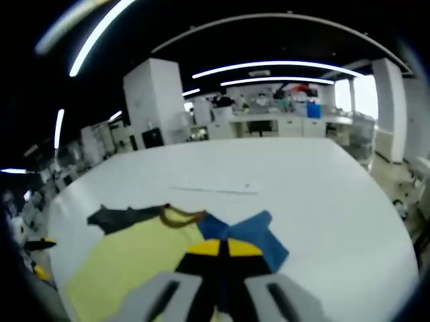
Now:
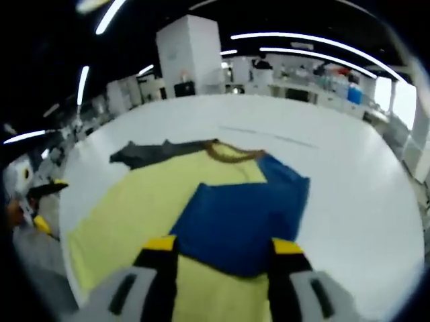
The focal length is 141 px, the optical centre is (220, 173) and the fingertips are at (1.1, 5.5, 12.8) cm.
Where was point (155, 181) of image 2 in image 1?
[123, 246]
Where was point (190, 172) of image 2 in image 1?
[147, 237]
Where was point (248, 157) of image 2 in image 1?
[192, 220]
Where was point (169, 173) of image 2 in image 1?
[132, 238]
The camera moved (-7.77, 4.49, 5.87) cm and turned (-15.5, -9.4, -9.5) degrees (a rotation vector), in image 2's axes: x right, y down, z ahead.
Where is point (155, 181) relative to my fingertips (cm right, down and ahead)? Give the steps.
Same point in image 1: (123, 246)
Lens distortion: too large to triangulate
Estimated depth ≈ 25.4 cm
Right of the camera ≈ -12.6 cm
Down from the camera ≈ 1.5 cm
Offset = (right, down, depth) − fingertips = (-12.6, 1.5, 25.4) − (1.1, 5.5, 12.8) = (-13.7, -4.0, 12.6) cm
Between the fingers? no
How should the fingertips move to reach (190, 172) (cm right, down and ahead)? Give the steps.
Same point in image 1: (147, 237)
Lens distortion: too large to triangulate
Estimated depth ≈ 26.2 cm
Right of the camera = (x − centre x) × depth ÷ focal length = (190 − 220) × 26.2 ÷ 141 = -5.6 cm
Down from the camera = (y − centre y) × depth ÷ focal length = (172 − 173) × 26.2 ÷ 141 = -0.2 cm
Offset = (right, down, depth) − fingertips = (-5.6, -0.2, 26.2) − (1.1, 5.5, 12.8) = (-6.7, -5.7, 13.4) cm
Between the fingers? no
